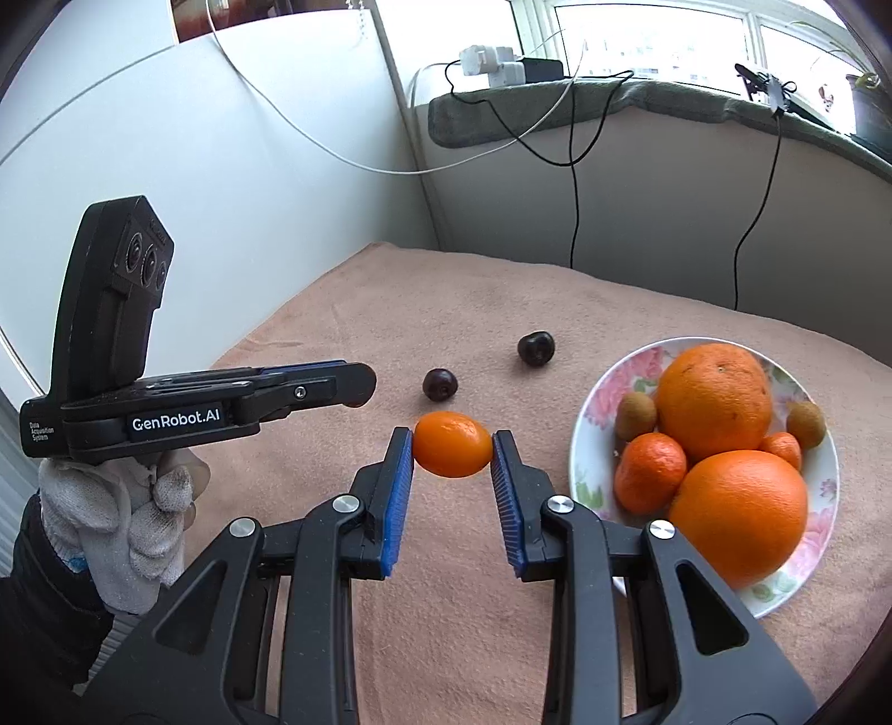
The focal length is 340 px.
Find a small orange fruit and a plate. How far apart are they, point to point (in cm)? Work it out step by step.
Small orange fruit: at (450, 444), depth: about 11.2 cm
Plate: at (592, 449), depth: about 16.5 cm
Offset in the image plane: about 7.8 cm
Depth offset = 16.5 - 11.2 = 5.3 cm
Total distance = sqrt(offset in the image plane^2 + depth offset^2) = sqrt(7.8^2 + 5.3^2) = 9.4 cm
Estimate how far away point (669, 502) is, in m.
0.12
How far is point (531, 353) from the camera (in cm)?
24.3
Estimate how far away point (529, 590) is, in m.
0.14
